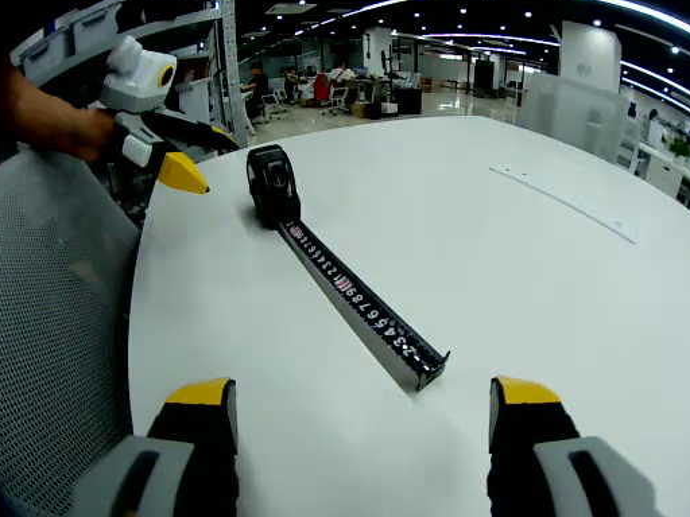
The distance between the lens and the case at x=271, y=183 is 29.9 centimeters.
The distance from the camera to point x=378, y=90 is 408.2 centimeters.
Comparing point x=413, y=298 with point x=518, y=341, the nearer to the camera is point x=518, y=341.
Measured from the camera, the closer of point x=527, y=104 and the blade at x=357, y=302 is the blade at x=357, y=302.
The blade at x=357, y=302 and the case at x=271, y=183 sit about 16.9 centimeters from each other.
The 3D distance between point x=518, y=341 and point x=225, y=199 comes to 41.4 centimeters.
Relative to the camera, point x=225, y=199 sits at a depth of 40.4 centimeters.
